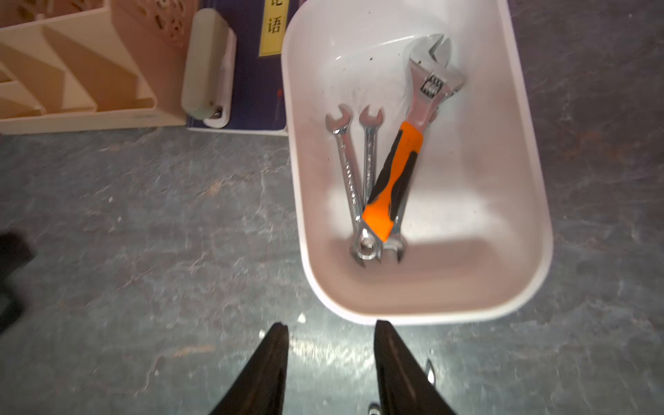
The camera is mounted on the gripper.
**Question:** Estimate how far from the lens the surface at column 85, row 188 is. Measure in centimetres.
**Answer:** around 31.8 centimeters

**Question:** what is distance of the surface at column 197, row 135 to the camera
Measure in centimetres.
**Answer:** around 28.4 centimeters

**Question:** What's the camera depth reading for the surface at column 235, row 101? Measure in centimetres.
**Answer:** around 26.4 centimeters

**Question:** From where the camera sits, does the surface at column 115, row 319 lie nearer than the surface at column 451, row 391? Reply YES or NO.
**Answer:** NO

